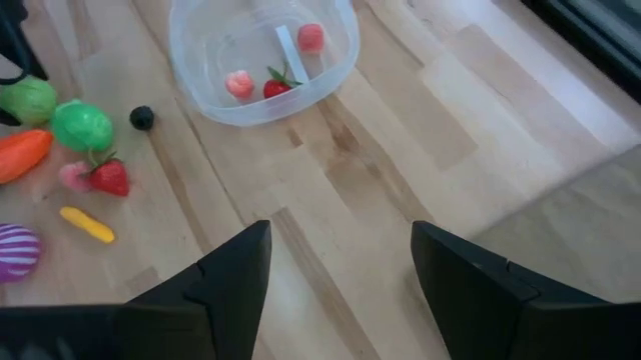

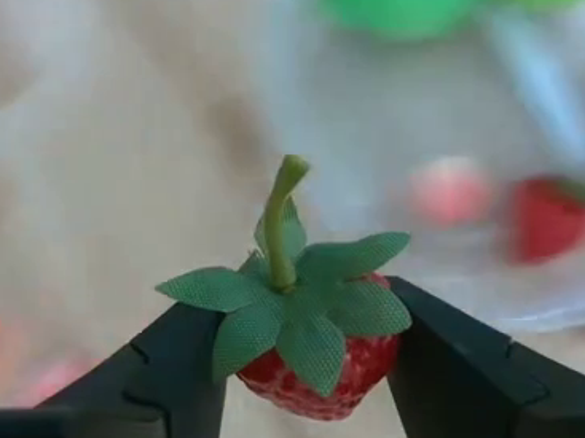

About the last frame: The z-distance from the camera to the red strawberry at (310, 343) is 84 mm.
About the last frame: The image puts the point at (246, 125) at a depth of 236 mm.
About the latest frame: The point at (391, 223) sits 222 mm from the camera.
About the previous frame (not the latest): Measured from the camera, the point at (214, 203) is 308 mm away.
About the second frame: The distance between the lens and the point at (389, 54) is 232 mm.
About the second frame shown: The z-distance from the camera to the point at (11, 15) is 253 mm.
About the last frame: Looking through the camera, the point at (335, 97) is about 232 mm away.
